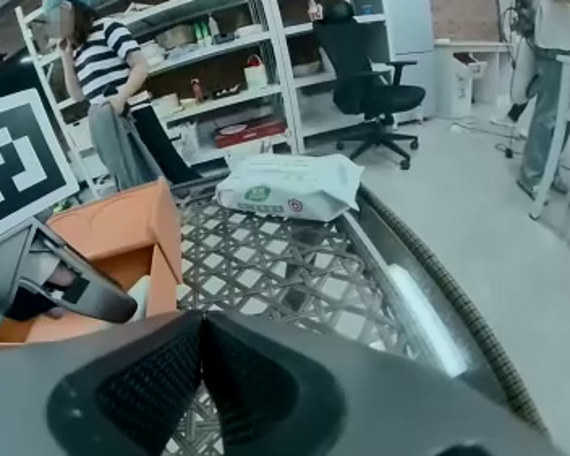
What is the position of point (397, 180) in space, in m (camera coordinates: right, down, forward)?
(0.752, -0.293, 1.629)

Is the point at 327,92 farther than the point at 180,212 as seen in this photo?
Yes

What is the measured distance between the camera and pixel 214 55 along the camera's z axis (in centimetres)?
194.3

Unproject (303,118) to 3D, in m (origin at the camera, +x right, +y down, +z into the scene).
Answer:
(0.226, -1.071, 2.343)

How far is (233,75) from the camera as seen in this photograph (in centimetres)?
210.6

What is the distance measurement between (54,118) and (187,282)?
10.201 feet

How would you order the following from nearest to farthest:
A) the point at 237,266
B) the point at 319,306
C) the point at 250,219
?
the point at 319,306, the point at 237,266, the point at 250,219

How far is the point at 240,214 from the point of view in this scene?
1.239 ft

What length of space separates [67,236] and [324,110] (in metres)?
2.652

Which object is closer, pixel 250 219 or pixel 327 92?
pixel 250 219

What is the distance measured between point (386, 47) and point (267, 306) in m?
2.440

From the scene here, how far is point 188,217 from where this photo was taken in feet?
1.272

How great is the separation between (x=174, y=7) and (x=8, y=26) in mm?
2281

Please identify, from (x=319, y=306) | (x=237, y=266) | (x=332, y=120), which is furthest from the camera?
(x=332, y=120)

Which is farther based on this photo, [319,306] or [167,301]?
[319,306]

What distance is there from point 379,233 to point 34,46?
2.693 meters

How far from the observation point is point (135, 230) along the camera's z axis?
0.747 feet

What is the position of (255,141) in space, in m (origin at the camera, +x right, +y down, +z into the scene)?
(-0.238, -0.758, 2.056)

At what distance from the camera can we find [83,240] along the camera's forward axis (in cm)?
22.4

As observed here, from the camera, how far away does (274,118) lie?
2258 millimetres

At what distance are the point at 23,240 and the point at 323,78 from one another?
224.5 cm

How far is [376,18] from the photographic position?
164.4 cm

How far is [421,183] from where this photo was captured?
5.161 feet
